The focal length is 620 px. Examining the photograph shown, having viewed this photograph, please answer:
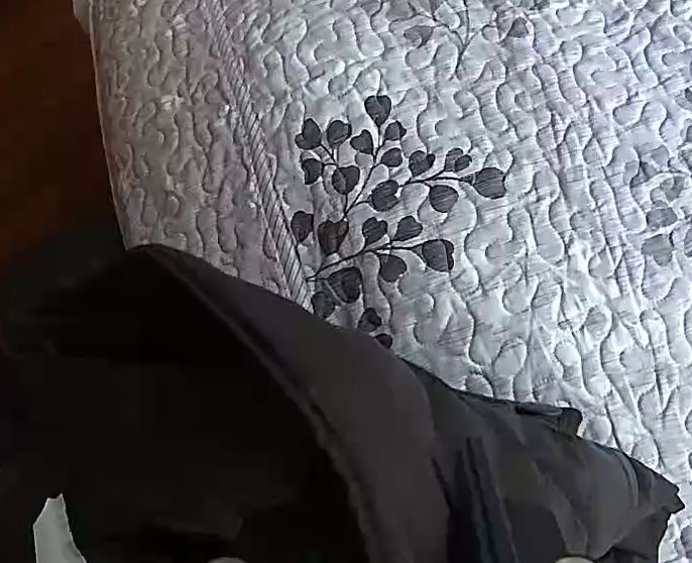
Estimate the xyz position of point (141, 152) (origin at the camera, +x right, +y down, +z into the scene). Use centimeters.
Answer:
(-18.4, -11.6, 52.8)

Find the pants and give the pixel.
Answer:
(298, 414)

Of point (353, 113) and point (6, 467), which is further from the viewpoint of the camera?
point (353, 113)

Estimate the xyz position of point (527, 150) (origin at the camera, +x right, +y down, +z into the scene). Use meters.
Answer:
(0.131, -0.097, 0.435)

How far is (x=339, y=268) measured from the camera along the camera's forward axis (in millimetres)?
459

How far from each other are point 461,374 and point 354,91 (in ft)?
0.76

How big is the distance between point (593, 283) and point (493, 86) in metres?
0.17

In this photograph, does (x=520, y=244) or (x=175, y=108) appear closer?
(x=520, y=244)

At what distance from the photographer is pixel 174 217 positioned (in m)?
0.50

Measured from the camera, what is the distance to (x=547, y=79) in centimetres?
43.8

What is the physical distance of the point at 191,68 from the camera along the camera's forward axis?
1.749 feet

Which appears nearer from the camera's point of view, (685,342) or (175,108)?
(685,342)

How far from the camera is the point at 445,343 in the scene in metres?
0.42

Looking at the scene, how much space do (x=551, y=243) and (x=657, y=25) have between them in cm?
21.2

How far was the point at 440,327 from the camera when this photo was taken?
427 millimetres

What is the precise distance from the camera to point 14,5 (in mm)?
1436

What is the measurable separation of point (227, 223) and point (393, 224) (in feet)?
0.45

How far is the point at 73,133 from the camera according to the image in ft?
4.17
